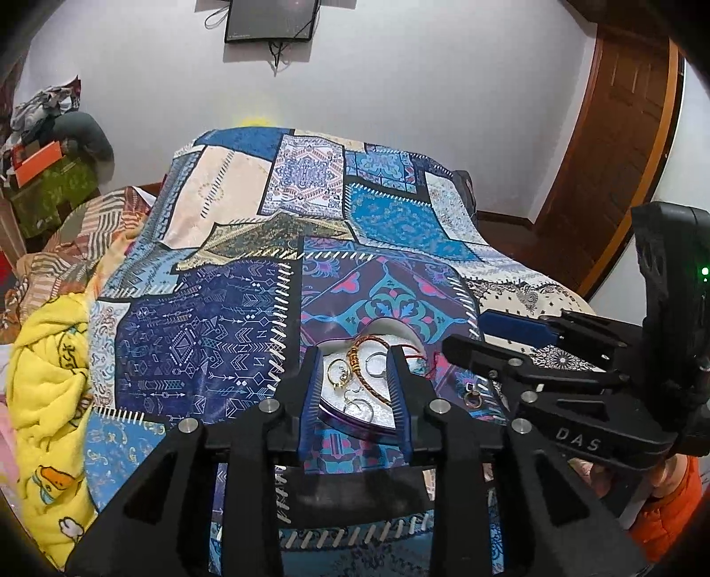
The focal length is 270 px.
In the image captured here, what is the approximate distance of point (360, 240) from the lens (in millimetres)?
383

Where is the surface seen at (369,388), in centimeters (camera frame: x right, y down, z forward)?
(1.0, 7.4, 18.8)

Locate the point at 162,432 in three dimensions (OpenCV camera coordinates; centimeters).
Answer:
(-17.1, 12.9, 16.8)

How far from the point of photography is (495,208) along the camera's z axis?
183.2cm

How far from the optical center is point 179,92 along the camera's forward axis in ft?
2.84

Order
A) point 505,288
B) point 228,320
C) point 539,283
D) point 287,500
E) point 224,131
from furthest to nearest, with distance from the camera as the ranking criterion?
point 224,131 → point 539,283 → point 505,288 → point 228,320 → point 287,500

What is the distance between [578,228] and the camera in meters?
1.42

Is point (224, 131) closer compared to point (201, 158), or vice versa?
point (201, 158)

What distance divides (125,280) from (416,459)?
381 mm

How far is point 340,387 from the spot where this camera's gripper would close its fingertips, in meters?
0.07

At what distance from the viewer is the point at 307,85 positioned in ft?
3.44

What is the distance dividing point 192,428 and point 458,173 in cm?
173.0

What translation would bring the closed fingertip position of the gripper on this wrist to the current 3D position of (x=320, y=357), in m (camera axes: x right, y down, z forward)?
(-0.015, -0.004, -0.017)

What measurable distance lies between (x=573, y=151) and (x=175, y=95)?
254.2 cm

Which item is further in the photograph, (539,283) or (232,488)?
(539,283)

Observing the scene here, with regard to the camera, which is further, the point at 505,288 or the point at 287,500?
the point at 505,288

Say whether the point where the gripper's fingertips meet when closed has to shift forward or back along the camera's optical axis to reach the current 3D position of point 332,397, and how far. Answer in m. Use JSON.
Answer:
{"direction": "forward", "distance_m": 0.053}

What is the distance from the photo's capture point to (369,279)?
29.2cm

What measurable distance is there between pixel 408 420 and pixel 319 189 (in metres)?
0.56

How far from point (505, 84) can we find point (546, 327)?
177.0 centimetres

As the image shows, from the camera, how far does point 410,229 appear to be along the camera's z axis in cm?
55.2

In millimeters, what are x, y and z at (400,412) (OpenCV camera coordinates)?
(15, 43, 85)

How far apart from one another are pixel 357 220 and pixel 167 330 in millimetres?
397

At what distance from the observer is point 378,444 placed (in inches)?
7.11

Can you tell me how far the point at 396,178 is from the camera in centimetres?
66.3

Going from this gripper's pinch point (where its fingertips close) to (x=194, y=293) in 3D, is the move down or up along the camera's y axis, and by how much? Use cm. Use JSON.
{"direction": "up", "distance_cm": 2.7}

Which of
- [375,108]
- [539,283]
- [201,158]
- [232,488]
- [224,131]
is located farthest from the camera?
[375,108]
